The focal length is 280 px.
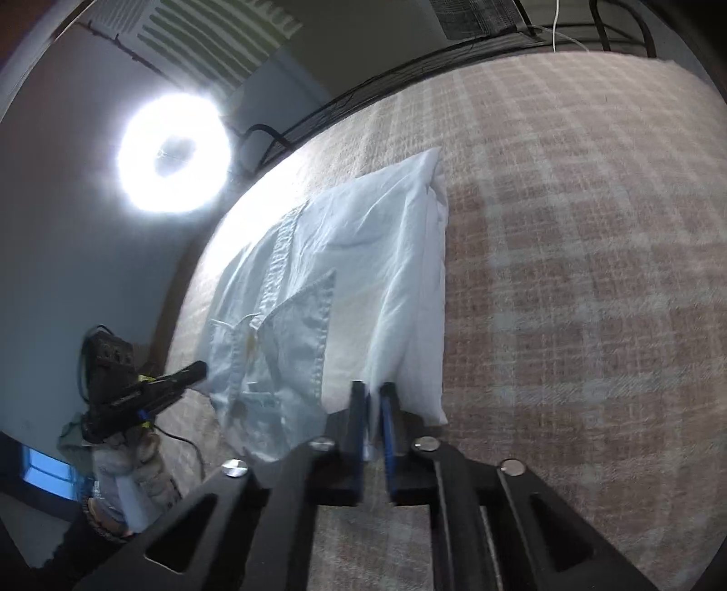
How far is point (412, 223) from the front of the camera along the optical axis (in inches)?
5.98

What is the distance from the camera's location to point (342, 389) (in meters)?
0.151

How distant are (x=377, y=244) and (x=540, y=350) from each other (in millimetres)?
114

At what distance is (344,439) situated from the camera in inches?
3.30

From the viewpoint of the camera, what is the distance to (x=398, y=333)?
0.128 metres

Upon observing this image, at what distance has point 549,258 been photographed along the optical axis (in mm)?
134

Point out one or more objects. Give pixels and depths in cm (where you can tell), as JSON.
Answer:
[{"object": "bright ring lamp", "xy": [175, 152]}, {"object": "blanket", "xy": [568, 273], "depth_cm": 12.5}]

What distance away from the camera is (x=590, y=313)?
111 mm

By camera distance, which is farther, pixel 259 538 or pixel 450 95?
pixel 450 95

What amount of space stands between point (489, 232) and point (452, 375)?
0.094m

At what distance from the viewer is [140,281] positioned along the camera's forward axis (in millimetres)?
1849

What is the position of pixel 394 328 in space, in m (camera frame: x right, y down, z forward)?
(0.014, 0.006, 0.129)

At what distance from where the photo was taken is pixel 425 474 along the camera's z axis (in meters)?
0.069

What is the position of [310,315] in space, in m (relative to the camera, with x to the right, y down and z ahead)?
(-0.034, 0.001, 0.172)

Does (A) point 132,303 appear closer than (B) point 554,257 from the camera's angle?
No

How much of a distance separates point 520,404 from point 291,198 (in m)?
0.390

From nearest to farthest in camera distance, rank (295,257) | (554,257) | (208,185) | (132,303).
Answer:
1. (554,257)
2. (295,257)
3. (208,185)
4. (132,303)

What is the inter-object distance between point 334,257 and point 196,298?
0.532m
